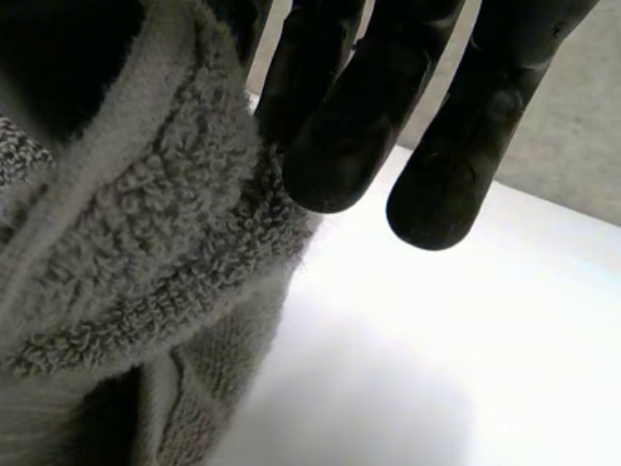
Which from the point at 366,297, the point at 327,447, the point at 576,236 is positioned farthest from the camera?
the point at 576,236

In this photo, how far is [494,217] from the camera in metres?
0.587

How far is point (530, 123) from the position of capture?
2.070ft

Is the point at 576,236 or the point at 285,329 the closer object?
the point at 285,329

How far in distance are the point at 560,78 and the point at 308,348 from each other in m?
0.411

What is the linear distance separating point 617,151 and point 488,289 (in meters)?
0.240

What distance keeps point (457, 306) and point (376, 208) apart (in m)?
0.132

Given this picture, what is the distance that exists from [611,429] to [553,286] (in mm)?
146

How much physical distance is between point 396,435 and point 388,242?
0.649 ft

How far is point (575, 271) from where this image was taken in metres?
0.535

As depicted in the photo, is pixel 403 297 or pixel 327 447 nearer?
pixel 327 447

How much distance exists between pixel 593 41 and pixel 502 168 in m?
0.145

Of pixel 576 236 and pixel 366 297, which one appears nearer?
pixel 366 297

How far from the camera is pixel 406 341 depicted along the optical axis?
405mm

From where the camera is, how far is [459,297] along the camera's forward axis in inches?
18.18

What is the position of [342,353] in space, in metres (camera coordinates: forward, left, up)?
(0.380, -0.020, -0.077)

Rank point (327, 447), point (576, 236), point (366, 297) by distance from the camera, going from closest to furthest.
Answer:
point (327, 447), point (366, 297), point (576, 236)

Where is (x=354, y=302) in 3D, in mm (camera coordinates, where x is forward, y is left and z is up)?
(425, -31, -50)

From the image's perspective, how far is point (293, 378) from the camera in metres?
0.350

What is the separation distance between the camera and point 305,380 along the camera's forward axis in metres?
0.352

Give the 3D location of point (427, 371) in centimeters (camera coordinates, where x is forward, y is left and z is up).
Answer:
(38.7, -7.5, -9.0)

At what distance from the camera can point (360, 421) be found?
13.31 inches

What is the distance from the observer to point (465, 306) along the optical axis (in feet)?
1.492
